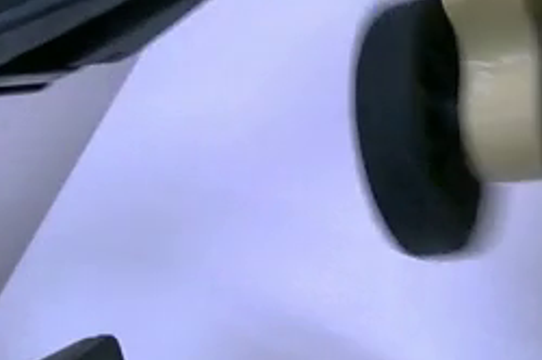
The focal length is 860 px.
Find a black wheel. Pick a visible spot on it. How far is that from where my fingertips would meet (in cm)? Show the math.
Where the fingertips would meet: pixel (355, 355), depth ≈ 14.9 cm
Black wheel: pixel (426, 189), depth ≈ 17.9 cm
Forward = object depth - fingertip depth = 17.9 - 14.9 = 3.0 cm
Right of the fingertips ≈ 1.4 cm
Down from the fingertips ≈ -3.1 cm
Straight-line distance = sqrt(forward^2 + right^2 + down^2) = sqrt(3.0^2 + 1.4^2 + (-3.1)^2) = 4.5 cm
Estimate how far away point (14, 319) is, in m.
0.664
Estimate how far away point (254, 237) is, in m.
0.512
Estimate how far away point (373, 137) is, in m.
0.181
